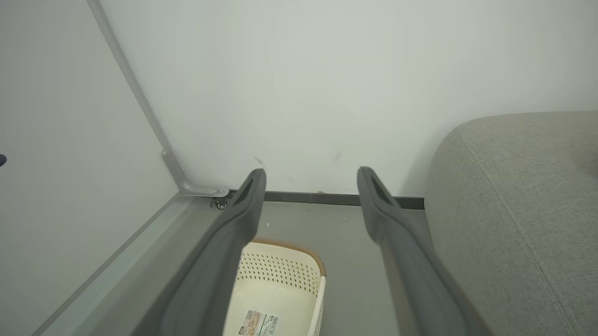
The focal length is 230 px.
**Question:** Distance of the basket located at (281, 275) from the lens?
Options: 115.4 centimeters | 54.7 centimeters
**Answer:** 54.7 centimeters

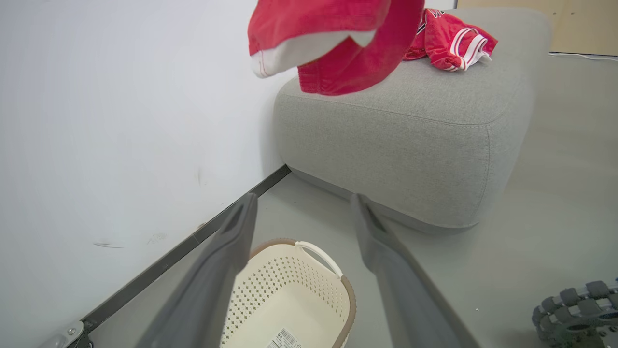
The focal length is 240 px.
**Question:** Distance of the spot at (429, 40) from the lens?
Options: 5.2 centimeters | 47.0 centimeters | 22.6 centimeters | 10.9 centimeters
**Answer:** 47.0 centimeters

